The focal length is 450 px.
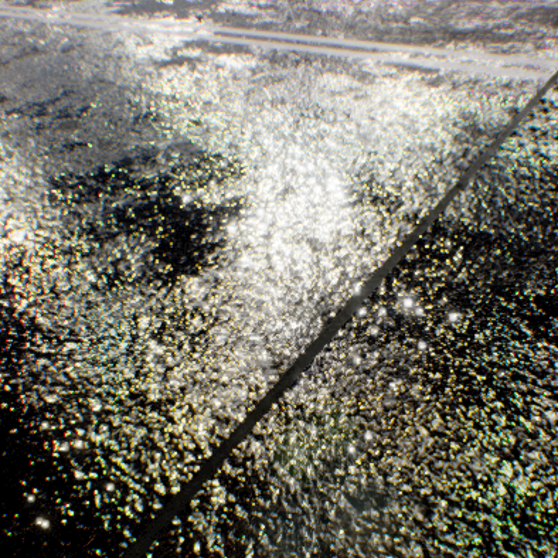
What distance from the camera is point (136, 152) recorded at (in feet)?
10.3

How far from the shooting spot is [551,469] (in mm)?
1163

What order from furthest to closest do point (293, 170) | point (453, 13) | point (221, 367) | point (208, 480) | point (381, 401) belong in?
point (453, 13) → point (293, 170) → point (221, 367) → point (381, 401) → point (208, 480)

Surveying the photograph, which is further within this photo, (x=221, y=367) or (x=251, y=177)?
(x=251, y=177)

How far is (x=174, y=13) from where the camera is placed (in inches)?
235

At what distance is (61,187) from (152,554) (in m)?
2.34

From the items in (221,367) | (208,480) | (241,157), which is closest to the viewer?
(208,480)

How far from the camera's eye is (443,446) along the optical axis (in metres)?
1.26

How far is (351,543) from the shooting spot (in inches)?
43.2

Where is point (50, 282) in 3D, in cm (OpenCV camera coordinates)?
(-105, 3, 217)

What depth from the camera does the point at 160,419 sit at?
4.89 feet

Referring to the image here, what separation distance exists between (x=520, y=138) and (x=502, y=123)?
202mm

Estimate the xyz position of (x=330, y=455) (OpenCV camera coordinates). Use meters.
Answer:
(0.16, 0.53, 1.30)

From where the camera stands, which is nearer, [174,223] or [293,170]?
[174,223]

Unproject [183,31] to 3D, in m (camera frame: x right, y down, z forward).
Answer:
(-0.99, -2.56, 5.27)

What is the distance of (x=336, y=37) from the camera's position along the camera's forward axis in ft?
14.6

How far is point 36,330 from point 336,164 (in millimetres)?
1735

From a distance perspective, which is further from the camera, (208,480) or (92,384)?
(92,384)

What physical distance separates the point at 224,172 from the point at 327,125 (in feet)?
2.58

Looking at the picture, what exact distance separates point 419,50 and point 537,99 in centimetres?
119

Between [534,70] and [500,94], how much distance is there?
48 cm

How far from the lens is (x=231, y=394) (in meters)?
1.53

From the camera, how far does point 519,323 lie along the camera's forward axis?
5.18 feet
